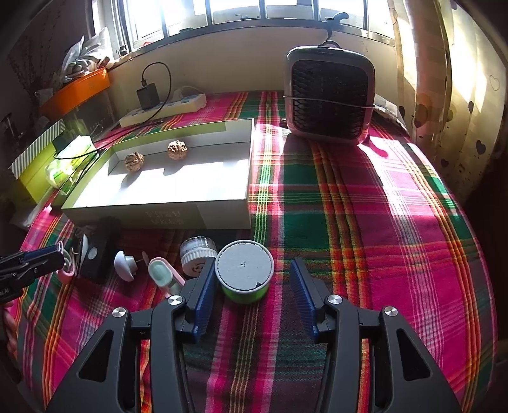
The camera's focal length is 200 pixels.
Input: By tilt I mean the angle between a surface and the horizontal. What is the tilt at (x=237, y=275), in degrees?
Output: 9°
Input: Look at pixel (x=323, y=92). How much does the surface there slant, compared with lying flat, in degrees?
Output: 83°
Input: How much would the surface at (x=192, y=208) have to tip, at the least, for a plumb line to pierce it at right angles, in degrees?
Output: 88°
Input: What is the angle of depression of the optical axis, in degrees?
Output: 47°
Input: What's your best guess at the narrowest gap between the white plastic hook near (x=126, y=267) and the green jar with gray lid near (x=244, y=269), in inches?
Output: 2.9 in
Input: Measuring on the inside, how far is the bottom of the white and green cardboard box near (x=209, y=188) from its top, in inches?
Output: 1.4 in
